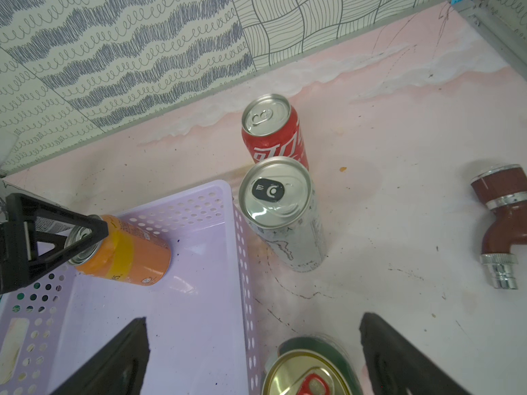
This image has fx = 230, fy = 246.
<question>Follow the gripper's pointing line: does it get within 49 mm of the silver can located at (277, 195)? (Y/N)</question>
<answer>Y</answer>
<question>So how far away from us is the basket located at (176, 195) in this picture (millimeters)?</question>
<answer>279 mm</answer>
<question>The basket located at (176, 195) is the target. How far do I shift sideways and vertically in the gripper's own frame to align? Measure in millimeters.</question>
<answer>left: 94 mm; down: 34 mm</answer>
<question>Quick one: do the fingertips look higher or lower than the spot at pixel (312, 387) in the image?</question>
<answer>higher</answer>
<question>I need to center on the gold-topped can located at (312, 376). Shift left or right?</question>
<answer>right</answer>
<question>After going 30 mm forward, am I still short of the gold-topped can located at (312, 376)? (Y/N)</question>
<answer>N</answer>
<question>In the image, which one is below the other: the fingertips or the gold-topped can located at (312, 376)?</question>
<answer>the gold-topped can located at (312, 376)</answer>
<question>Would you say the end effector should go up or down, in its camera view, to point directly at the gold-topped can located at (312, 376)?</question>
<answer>down</answer>
